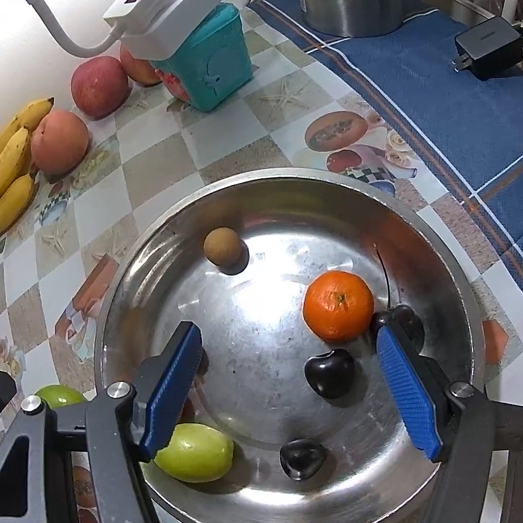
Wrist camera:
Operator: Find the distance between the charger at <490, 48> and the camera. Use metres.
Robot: Around 0.207 m.
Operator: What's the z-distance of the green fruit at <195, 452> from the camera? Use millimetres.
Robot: Roughly 141 mm.
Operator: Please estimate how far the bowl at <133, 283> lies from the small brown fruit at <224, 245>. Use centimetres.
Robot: Approximately 6.8 cm.
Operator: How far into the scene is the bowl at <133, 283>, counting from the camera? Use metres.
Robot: It's 0.193 m away.
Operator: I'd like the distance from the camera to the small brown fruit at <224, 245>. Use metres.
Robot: About 0.196 m.
